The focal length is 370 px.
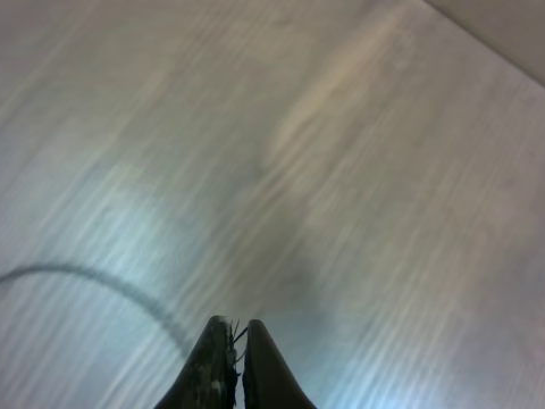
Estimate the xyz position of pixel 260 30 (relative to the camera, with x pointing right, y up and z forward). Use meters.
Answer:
(-0.012, 0.172, 0.361)

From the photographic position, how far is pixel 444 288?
36.4 centimetres

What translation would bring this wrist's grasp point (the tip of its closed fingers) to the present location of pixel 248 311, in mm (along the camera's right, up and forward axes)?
(-14, -59, 227)

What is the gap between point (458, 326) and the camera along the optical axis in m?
0.362

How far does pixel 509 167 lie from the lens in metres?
0.396

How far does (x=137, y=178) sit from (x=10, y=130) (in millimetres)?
117

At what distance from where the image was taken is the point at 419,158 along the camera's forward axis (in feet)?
1.235

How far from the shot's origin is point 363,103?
37.3cm

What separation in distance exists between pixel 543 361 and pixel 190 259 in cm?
35.3

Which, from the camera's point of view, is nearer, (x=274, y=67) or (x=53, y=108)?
(x=53, y=108)

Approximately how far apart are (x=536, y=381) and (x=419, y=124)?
27.1 centimetres

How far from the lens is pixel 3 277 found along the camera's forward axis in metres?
0.284

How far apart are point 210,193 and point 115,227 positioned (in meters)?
0.088

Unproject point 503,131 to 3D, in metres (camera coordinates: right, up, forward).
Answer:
(0.240, 0.077, 0.401)

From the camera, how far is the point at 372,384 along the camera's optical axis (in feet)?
1.105

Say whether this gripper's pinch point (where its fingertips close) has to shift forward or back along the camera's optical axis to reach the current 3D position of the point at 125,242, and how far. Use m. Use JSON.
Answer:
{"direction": "forward", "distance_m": 0.213}

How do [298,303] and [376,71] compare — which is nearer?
[298,303]

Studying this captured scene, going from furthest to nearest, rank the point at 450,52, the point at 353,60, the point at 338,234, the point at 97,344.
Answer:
1. the point at 450,52
2. the point at 353,60
3. the point at 338,234
4. the point at 97,344

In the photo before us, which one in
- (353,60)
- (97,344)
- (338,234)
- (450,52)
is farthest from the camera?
(450,52)

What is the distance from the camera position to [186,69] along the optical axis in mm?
340

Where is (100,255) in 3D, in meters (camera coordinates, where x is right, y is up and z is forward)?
(-0.147, -0.043, 0.302)

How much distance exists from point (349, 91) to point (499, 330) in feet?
0.894

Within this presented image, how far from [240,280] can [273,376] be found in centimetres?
26.3

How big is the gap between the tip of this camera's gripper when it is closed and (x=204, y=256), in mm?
232

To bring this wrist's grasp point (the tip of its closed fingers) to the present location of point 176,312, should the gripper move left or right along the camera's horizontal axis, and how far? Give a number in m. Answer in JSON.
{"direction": "left", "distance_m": 0.075}

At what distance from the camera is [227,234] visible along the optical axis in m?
0.327

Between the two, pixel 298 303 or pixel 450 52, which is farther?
pixel 450 52
